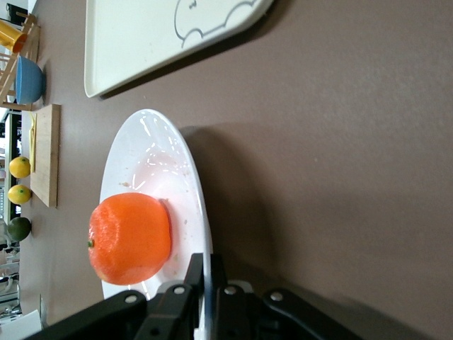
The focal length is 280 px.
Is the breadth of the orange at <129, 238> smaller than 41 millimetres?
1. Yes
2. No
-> 2. No
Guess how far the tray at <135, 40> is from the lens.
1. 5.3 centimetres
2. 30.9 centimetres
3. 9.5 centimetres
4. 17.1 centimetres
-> 2. 30.9 centimetres
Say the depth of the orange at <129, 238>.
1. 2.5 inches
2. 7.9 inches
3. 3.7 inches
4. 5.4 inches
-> 2. 7.9 inches
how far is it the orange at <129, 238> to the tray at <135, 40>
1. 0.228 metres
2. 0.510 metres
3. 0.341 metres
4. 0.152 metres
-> 1. 0.228 metres
